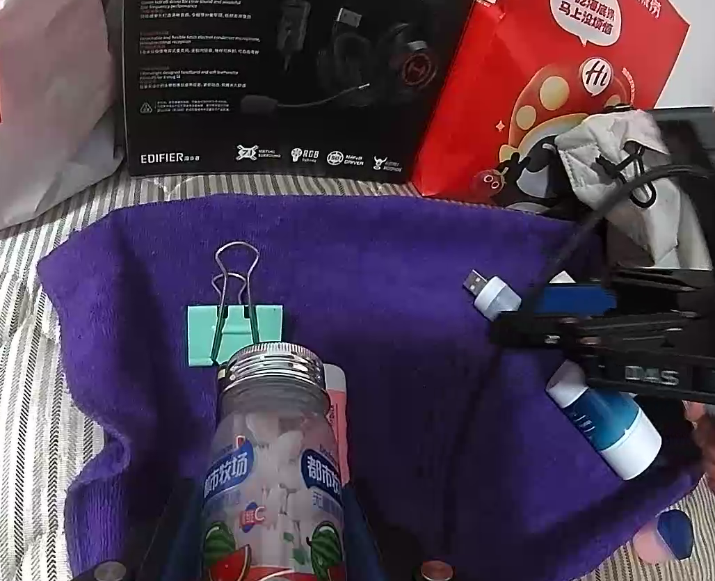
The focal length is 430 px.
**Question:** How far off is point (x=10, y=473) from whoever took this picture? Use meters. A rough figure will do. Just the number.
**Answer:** 0.12

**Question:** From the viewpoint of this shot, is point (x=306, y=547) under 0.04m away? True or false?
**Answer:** false

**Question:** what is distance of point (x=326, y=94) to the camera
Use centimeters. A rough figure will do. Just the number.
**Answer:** 26

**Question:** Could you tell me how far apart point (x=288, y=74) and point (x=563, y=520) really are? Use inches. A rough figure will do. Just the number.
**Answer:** 12

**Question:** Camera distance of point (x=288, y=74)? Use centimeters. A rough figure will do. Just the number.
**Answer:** 25

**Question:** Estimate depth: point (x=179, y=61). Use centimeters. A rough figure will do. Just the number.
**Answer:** 21

